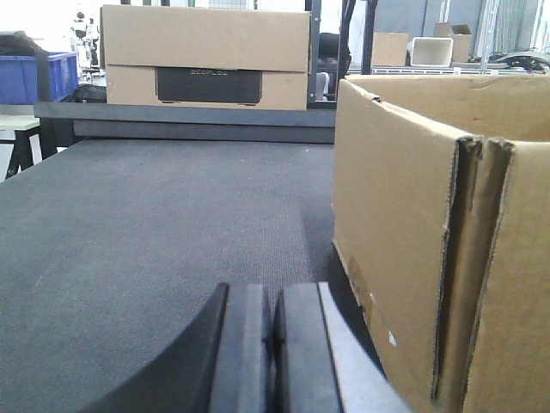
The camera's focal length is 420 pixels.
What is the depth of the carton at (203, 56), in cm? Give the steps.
True size ≈ 46.9 cm
Opposite edges: (104, 53), (307, 61)
Size in pixels = √((307 − 104)² + (61 − 53)²) = 203 px
Depth = focal length × true size / size in pixels = 420 × 46.9 / 203 = 97.0 cm
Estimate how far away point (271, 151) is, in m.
0.954
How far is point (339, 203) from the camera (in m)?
0.473
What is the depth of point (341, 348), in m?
0.076
